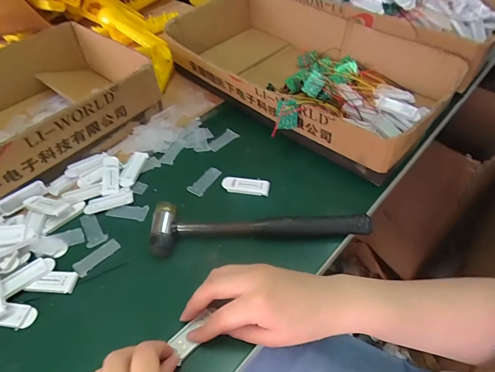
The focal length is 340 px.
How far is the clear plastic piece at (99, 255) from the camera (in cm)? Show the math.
Edge pixels: (76, 272), (119, 243)
Physical size ≈ 5.5 cm
Size in the image = √((119 − 76)² + (272 − 243)²) = 52 px
Depth = focal length × physical size ÷ size in the image = 340 × 5.5 ÷ 52 = 36.0 cm
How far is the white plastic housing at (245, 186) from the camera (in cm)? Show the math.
Edge pixels: (221, 183), (269, 189)
Physical size ≈ 6.1 cm
Size in the image = √((269 − 221)² + (189 − 183)²) = 48 px
Depth = focal length × physical size ÷ size in the image = 340 × 6.1 ÷ 48 = 43.2 cm
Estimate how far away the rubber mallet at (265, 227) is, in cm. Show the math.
Edge pixels: (151, 229), (372, 229)
Physical size ≈ 24.5 cm
Size in the image = 372 − 151 = 221 px
Depth = focal length × physical size ÷ size in the image = 340 × 24.5 ÷ 221 = 37.7 cm
